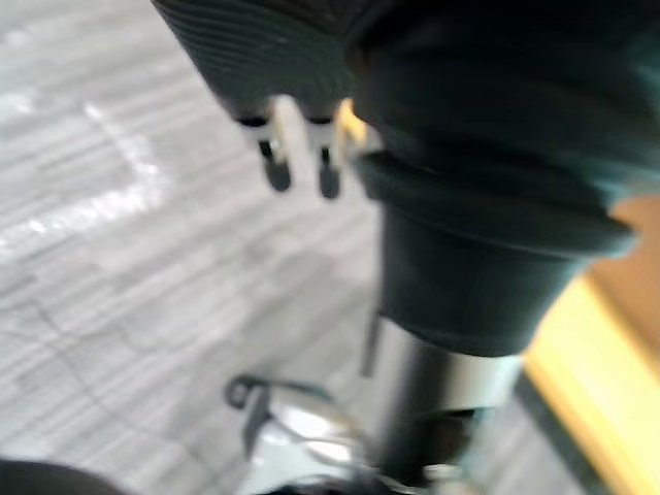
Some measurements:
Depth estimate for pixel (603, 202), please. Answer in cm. 8 cm
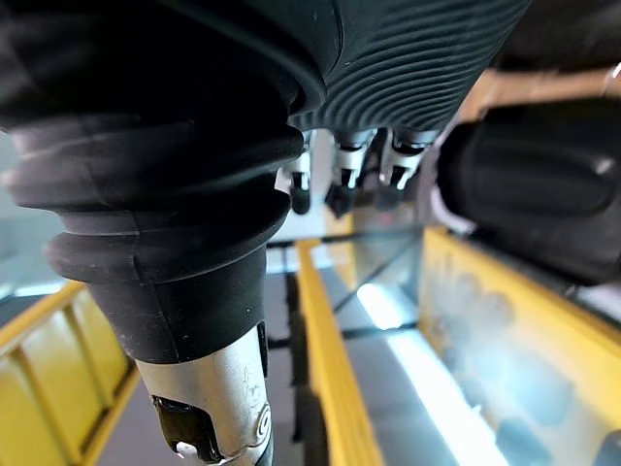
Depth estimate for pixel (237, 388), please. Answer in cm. 8 cm
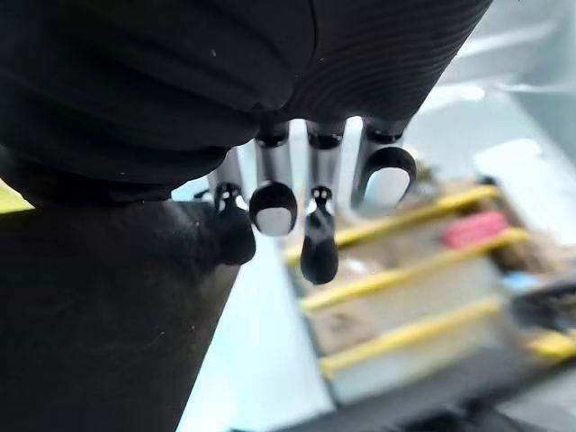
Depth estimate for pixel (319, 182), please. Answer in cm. 12 cm
